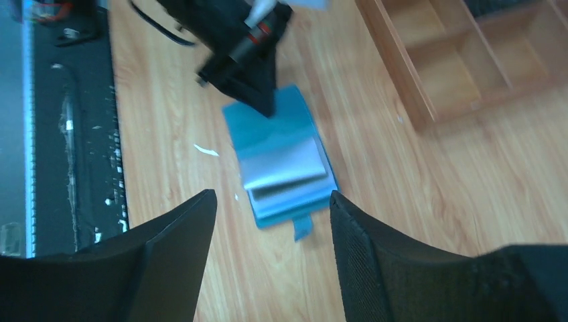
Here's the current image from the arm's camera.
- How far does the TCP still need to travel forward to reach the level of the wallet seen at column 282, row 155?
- 0.140 metres from the fingertips.
